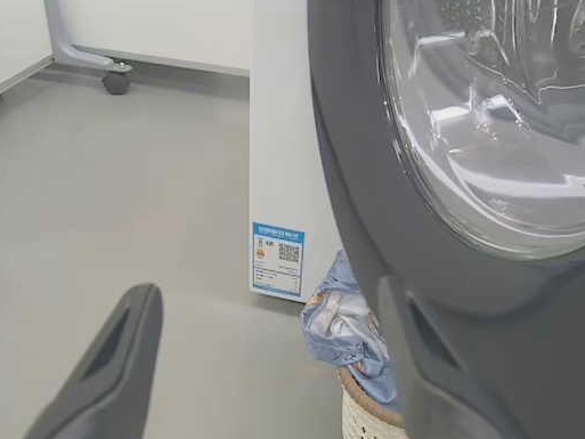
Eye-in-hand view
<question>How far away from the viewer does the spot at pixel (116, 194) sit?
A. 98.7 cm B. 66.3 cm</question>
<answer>A</answer>
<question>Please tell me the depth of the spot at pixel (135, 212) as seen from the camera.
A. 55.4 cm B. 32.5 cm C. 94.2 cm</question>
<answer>C</answer>
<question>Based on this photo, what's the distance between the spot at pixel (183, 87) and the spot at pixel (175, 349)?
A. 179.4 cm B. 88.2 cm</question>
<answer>B</answer>
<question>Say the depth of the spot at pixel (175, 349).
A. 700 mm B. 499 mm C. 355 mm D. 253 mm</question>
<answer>A</answer>
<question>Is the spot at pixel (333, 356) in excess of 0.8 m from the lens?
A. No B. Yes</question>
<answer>A</answer>
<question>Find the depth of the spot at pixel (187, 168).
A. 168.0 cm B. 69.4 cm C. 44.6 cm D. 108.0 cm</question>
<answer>D</answer>
